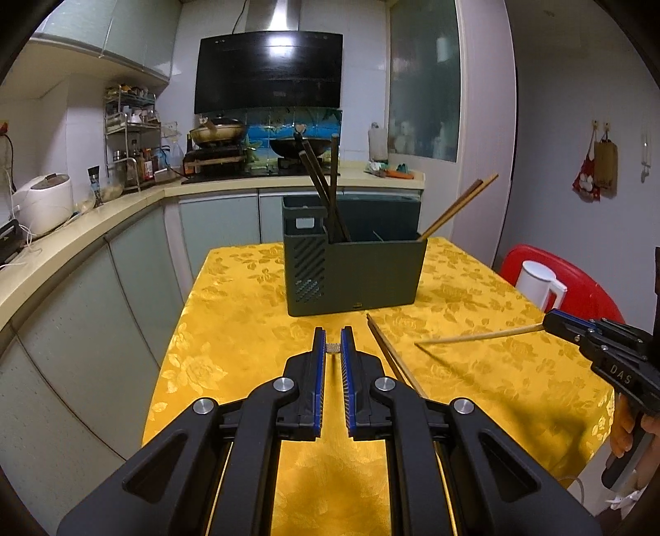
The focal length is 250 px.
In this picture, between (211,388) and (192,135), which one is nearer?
(211,388)

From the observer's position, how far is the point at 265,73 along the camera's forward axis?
1.06m

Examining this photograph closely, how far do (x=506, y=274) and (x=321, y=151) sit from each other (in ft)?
3.37

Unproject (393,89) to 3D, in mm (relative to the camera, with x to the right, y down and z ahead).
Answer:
(402, -1163, 1262)

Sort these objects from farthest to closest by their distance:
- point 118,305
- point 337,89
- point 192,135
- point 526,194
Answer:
point 526,194 → point 337,89 → point 192,135 → point 118,305

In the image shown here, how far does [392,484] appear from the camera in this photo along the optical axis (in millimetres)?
47

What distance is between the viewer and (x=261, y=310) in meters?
0.39

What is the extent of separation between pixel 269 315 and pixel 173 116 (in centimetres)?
157.4

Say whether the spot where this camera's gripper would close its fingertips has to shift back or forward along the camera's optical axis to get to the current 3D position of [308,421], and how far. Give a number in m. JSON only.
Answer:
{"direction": "back", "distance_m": 0.065}

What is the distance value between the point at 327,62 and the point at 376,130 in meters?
0.53

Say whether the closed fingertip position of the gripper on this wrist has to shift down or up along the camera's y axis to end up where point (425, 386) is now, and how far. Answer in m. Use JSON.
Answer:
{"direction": "down", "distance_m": 0.096}

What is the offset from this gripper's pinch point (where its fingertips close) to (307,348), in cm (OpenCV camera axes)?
(-2.9, 6.1, 18.7)

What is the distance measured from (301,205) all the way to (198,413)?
1.111 ft

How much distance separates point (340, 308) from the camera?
385 mm

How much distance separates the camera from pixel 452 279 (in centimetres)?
49.1

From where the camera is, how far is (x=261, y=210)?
3.402ft

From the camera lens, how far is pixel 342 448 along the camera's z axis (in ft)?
0.64

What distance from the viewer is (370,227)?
376 millimetres

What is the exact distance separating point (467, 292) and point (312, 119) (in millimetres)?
1394

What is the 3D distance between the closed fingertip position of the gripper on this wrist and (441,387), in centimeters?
20.8

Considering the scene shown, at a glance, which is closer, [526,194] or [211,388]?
[211,388]

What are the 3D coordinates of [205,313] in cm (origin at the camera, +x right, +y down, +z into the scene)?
(-19.7, 6.2, 36.7)

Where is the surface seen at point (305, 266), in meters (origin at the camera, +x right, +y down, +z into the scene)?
(-0.033, -0.009, 0.338)

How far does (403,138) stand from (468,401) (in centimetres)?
149.7

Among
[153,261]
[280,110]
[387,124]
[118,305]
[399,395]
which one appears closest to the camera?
[399,395]

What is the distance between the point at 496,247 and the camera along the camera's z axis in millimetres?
1021

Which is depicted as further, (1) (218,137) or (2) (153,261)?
(1) (218,137)
